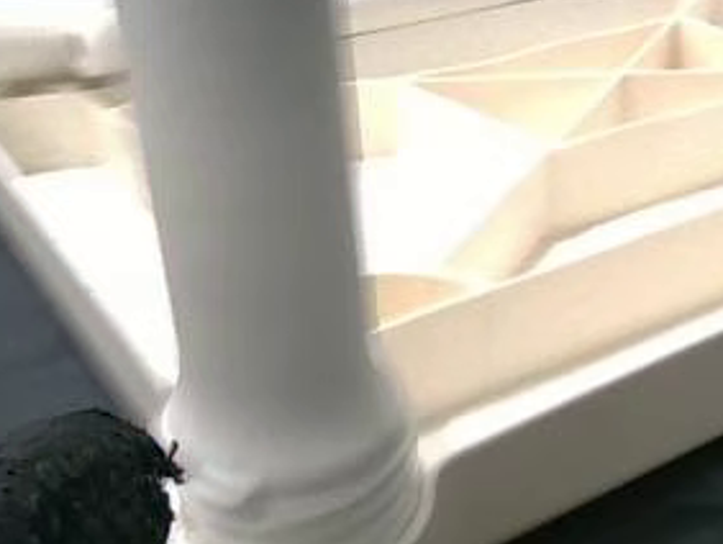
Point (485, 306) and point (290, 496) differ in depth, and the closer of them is point (290, 496).
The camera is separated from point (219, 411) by 16.1 cm.
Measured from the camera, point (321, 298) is 15.4 cm away.
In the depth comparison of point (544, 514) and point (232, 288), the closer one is point (232, 288).
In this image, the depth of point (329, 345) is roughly 15.8 cm.
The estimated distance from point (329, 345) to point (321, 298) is 0.9 cm.
